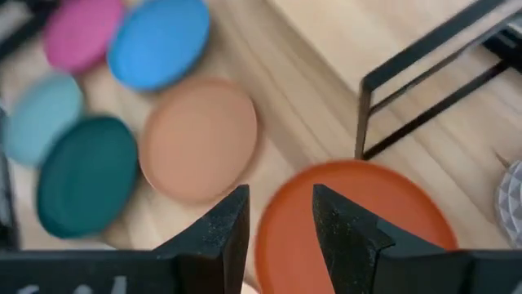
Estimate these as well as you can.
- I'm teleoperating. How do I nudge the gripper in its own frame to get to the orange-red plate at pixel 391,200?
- right by 13.2 cm, down by 9.5 cm, forward by 14.9 cm
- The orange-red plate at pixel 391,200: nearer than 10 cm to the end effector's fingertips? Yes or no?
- no
